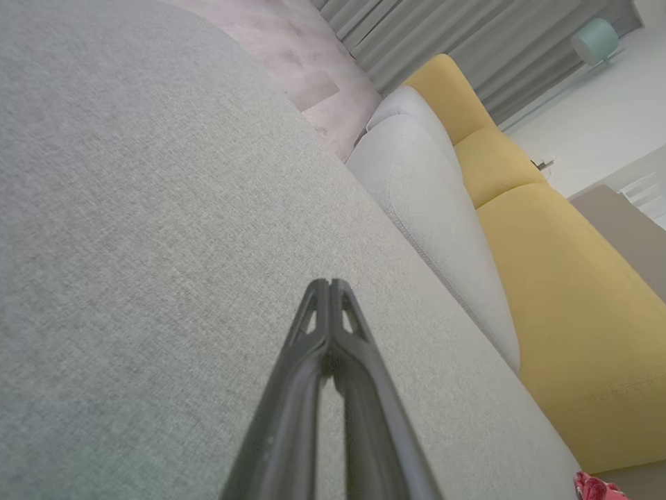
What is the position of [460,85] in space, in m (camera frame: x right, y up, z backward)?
(0.978, 1.263, -2.626)

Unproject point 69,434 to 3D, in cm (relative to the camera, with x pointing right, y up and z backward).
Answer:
(-8.6, -6.0, -10.3)

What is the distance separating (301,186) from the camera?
29.3cm

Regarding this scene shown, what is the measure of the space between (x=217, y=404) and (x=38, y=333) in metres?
0.071

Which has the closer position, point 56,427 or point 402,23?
point 56,427

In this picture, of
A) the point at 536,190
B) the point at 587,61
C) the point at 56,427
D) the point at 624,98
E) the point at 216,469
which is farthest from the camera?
the point at 587,61

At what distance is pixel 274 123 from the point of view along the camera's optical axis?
0.327 meters

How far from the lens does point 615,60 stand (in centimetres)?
274.1

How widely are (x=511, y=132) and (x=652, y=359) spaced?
2.893m

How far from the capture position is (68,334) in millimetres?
116

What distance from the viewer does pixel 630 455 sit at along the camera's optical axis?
749 mm

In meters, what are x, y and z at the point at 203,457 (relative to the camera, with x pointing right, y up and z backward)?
(-0.051, -0.082, -0.128)

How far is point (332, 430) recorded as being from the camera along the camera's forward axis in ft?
0.576

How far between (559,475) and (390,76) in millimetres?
3694

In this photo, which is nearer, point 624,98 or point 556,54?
point 624,98

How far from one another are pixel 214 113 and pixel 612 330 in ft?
3.122

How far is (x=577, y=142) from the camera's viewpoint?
7.118 feet

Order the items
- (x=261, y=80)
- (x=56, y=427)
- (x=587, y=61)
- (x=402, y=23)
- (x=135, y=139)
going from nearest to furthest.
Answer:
(x=56, y=427) → (x=135, y=139) → (x=261, y=80) → (x=587, y=61) → (x=402, y=23)

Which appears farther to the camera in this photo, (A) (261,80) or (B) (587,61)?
(B) (587,61)

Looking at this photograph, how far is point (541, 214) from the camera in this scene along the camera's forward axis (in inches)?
51.88

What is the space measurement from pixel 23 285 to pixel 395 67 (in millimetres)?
3862

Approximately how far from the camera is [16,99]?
144 mm

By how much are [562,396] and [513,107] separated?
11.331ft
